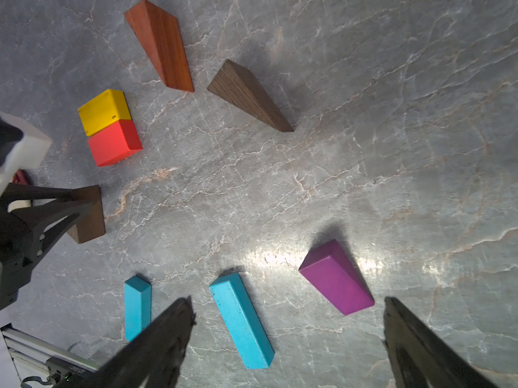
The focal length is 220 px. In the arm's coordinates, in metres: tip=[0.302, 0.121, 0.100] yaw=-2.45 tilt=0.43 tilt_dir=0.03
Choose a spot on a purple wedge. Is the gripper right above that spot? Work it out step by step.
Purple wedge: at (336, 278)
Spot straight below the gripper: (323, 232)
Gap right in the image ≈ 0.015 m
Gap up in the image ≈ -0.024 m
Image right, in the arm's axes = (cos(yaw), sin(yaw)) = (cos(-2.45), sin(-2.45)) = (-0.770, -0.638)
Image up, in the arm's axes = (-sin(yaw), cos(yaw)) = (0.638, -0.770)
Move = gap right × image right + gap up × image up = 0.015 × (-0.770, -0.638) + (-0.024) × (0.638, -0.770) = (-0.027, 0.009) m
New position = tip + move = (0.302, 0.121) + (-0.027, 0.009) = (0.275, 0.130) m
Length of the move = √((-0.027)² + 0.009²) = 0.028 m
Lined up (within 0.02 m)? 0.028 ≥ 0.02, so no
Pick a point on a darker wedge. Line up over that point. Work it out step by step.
Darker wedge: at (251, 97)
Spot straight below the gripper: (323, 232)
Gap right in the image ≈ -0.047 m
Gap up in the image ≈ 0.096 m
Image right, in the arm's axes = (cos(yaw), sin(yaw)) = (cos(-2.45), sin(-2.45)) = (-0.770, -0.638)
Image up, in the arm's axes = (-sin(yaw), cos(yaw)) = (0.638, -0.770)
Move = gap right × image right + gap up × image up = -0.047 × (-0.770, -0.638) + 0.096 × (0.638, -0.770) = (0.097, -0.044) m
New position = tip + move = (0.302, 0.121) + (0.097, -0.044) = (0.399, 0.077) m
Length of the move = √(0.097² + (-0.044)²) = 0.107 m
Lined up to begin with (within 0.02 m)? 0.107 ≥ 0.02, so no
